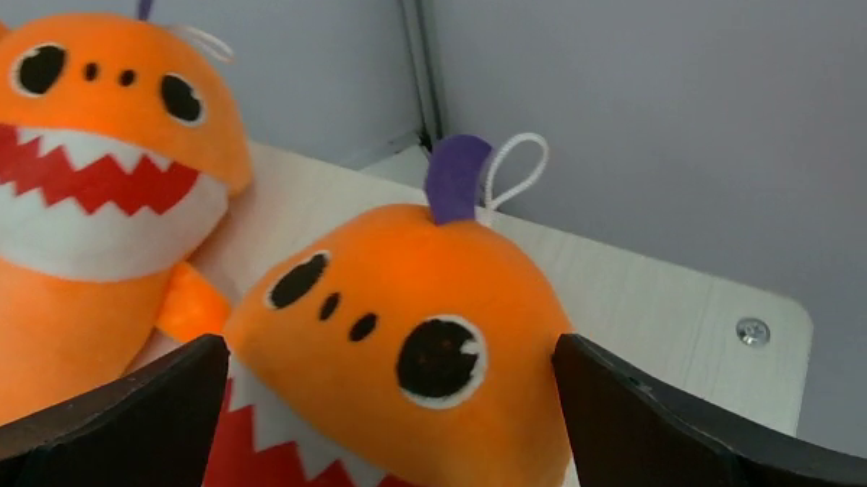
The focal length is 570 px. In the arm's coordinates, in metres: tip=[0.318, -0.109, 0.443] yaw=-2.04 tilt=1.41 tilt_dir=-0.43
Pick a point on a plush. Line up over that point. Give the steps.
Plush: at (390, 450)
Spot straight below the gripper: (390, 343)
Error right in the picture ≈ 0.001 m
Error up in the picture ≈ -0.028 m
Picture right, in the arm's axes = (cos(yaw), sin(yaw)) = (cos(-2.04), sin(-2.04)) = (-0.452, -0.892)
Picture up, in the arm's axes = (-sin(yaw), cos(yaw)) = (0.892, -0.452)
Move = error right × picture right + error up × picture up = 0.001 × (-0.452, -0.892) + (-0.028) × (0.892, -0.452) = (-0.025, 0.012) m
Target = tip + move = (0.318, -0.109) + (-0.025, 0.012) = (0.293, -0.097) m
Length of the move = √((-0.025)² + 0.012²) = 0.028 m
Lined up already (within 0.02 m)? 0.028 ≥ 0.02, so no
